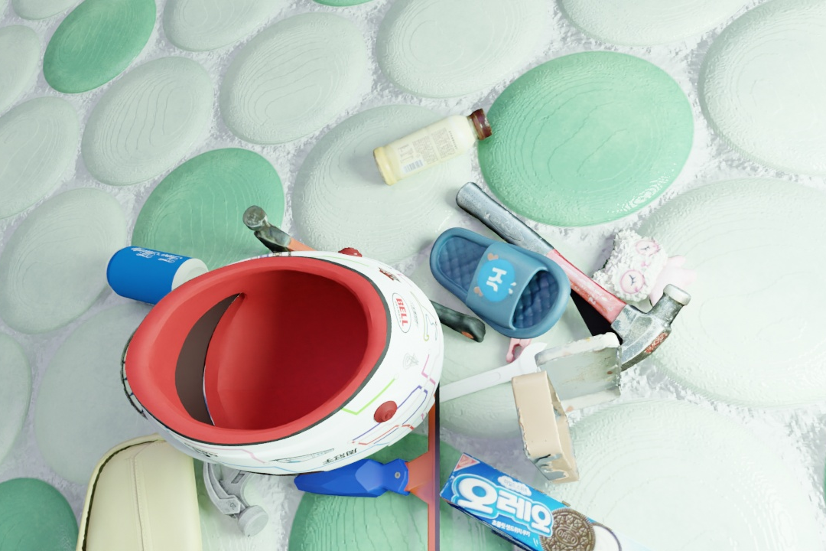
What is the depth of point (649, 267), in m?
0.78
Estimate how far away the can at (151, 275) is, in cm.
103.4
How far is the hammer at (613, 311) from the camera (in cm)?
83.8
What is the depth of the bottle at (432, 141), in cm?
97.1
